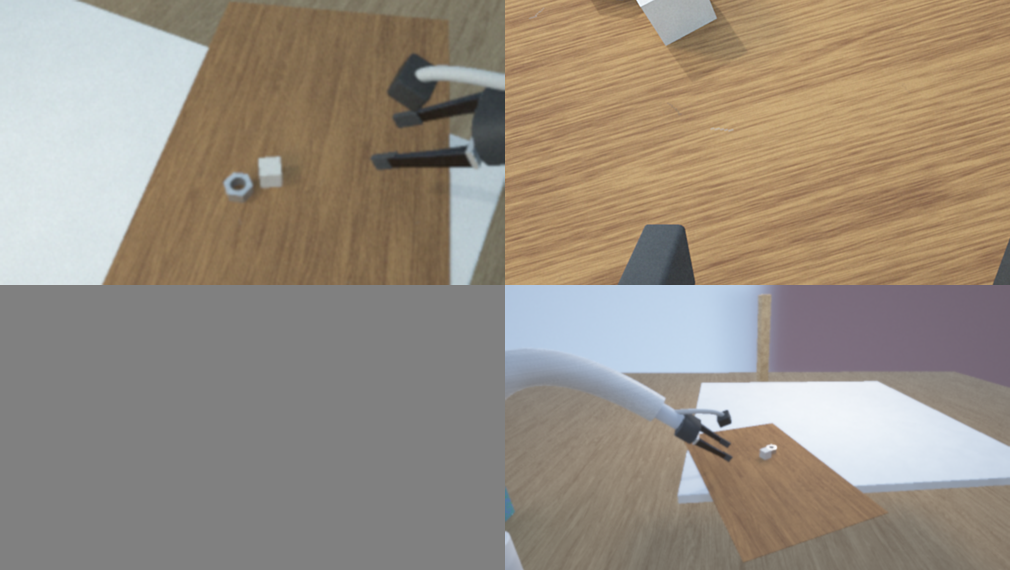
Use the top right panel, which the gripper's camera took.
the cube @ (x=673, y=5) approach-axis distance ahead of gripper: 11.4cm
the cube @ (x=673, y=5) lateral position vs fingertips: left: 6.3cm
